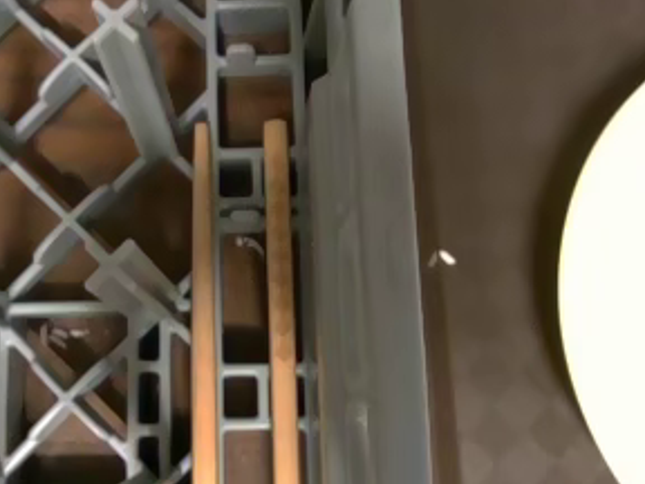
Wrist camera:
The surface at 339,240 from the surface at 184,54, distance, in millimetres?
roughly 111mm
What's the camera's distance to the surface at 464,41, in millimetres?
roughly 258mm
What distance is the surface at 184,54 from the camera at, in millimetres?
roughly 243mm
